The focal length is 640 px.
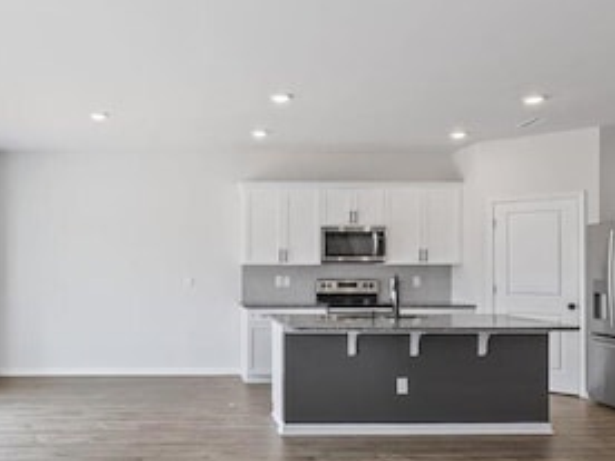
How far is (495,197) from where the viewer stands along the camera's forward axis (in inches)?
292

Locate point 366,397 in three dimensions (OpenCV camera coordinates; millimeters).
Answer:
(432, 1334, 5125)

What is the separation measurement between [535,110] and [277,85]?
2.43 meters

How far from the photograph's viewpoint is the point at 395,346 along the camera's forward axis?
17.0 ft

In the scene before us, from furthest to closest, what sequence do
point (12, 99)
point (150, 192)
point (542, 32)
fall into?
point (150, 192)
point (12, 99)
point (542, 32)

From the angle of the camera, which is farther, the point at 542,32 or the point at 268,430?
the point at 268,430

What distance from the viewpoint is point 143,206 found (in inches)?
290

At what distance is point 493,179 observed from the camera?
24.4 feet

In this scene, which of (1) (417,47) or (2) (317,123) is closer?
(1) (417,47)

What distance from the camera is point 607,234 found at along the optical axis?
248 inches

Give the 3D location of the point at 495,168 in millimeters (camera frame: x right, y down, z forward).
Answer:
(1954, -648, 7433)

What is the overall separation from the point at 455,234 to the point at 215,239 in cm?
278

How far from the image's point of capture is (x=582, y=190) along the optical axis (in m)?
6.83

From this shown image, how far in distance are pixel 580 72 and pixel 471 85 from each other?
2.31ft

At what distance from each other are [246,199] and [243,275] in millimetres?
908

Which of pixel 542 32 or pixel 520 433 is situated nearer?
pixel 542 32

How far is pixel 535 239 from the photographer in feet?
23.2

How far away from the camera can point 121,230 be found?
7283 millimetres

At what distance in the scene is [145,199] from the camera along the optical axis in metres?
7.36

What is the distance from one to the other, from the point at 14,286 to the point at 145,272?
1.56m

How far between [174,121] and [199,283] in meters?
2.29

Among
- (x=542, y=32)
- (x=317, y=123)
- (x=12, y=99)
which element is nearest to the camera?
(x=542, y=32)

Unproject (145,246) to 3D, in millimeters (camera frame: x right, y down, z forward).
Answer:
(-1941, 189, 7338)
